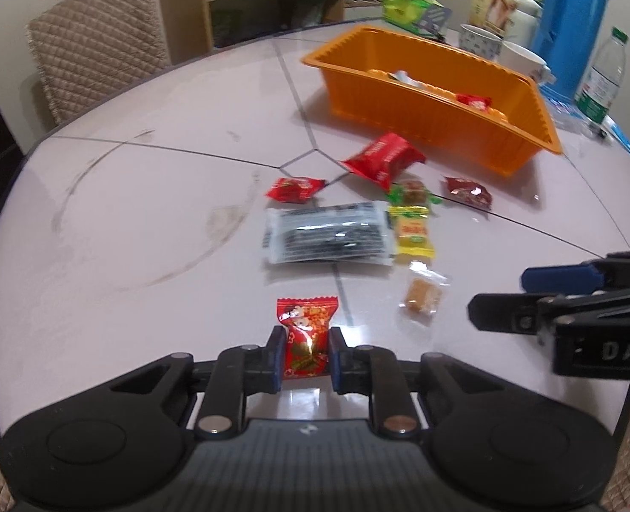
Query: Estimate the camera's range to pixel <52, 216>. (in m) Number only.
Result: 0.244
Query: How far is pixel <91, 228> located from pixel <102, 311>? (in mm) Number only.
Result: 92
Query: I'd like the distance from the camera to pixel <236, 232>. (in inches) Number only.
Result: 9.3
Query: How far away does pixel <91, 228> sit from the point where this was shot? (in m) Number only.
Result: 0.236
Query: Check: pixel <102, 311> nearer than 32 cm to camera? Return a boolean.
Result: True
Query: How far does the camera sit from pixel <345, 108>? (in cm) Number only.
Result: 32.2
